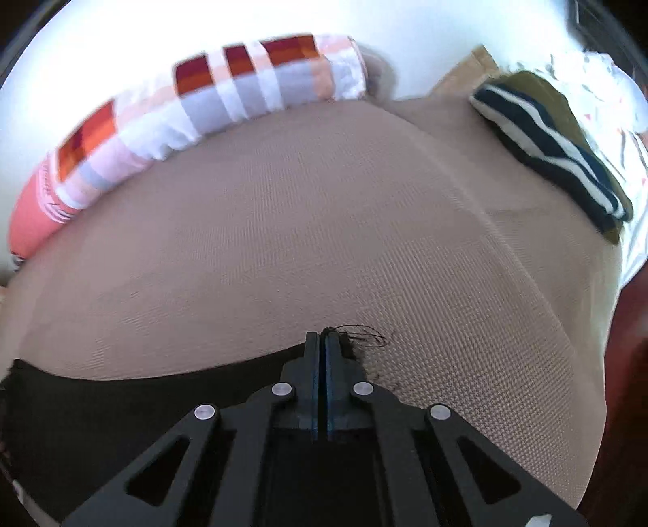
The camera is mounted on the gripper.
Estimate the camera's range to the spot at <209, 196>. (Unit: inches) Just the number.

9.2

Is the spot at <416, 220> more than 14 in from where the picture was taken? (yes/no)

No

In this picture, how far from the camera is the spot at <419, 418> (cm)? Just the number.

6.6

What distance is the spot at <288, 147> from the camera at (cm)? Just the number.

26.3

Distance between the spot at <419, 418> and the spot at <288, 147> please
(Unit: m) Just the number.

0.286

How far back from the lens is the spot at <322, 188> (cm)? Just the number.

21.5

